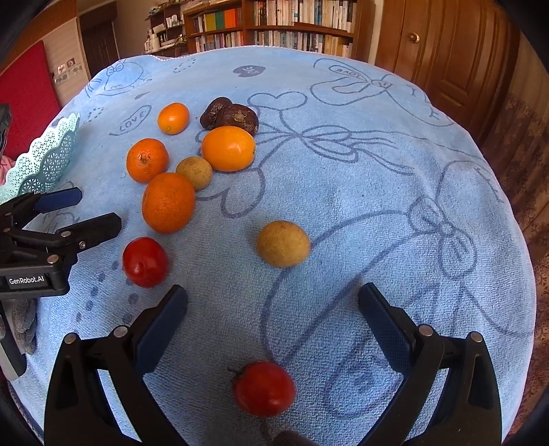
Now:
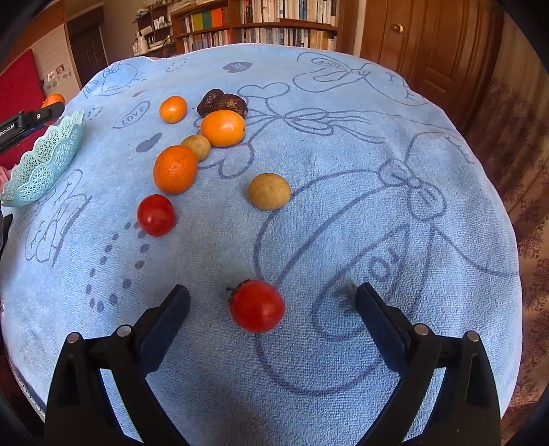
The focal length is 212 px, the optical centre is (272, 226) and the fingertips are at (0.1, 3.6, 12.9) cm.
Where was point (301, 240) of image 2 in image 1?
[318, 307]
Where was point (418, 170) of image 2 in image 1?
[449, 211]
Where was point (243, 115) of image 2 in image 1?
[253, 132]
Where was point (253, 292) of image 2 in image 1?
[259, 376]
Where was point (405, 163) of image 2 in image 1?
[436, 201]
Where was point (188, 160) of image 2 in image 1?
[183, 194]
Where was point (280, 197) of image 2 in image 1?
[297, 255]
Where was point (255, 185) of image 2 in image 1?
[266, 237]
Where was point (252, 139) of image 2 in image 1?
[262, 163]
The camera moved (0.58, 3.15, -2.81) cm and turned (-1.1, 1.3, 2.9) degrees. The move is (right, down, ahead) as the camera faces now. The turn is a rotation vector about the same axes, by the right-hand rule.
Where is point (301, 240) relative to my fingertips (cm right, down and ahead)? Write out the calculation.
Match in image 1: (318, 307)
Lens distortion: too large to triangulate
Estimated depth: about 13.5 cm
Right of the camera = (x - centre x) * depth / focal length = (301 - 272) * 13.5 / 212 = 1.8 cm
Down from the camera = (y - centre y) * depth / focal length = (240 - 226) * 13.5 / 212 = 0.9 cm
From the fingertips = (right, down, depth) - fingertips = (1.8, 0.9, 13.5) - (0.1, 3.6, 12.9) = (1.7, -2.7, 0.6) cm
Between the fingers? no
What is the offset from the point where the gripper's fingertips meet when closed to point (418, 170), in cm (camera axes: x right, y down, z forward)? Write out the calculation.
Match in image 1: (449, 211)
Lens distortion: too large to triangulate
Estimated depth: about 16.4 cm
Right of the camera: about 14.1 cm
Down from the camera: about -5.4 cm
From the fingertips = (right, down, depth) - fingertips = (14.1, -5.4, 16.4) - (0.1, 3.6, 12.9) = (14.0, -9.0, 3.5) cm
Between the fingers? no
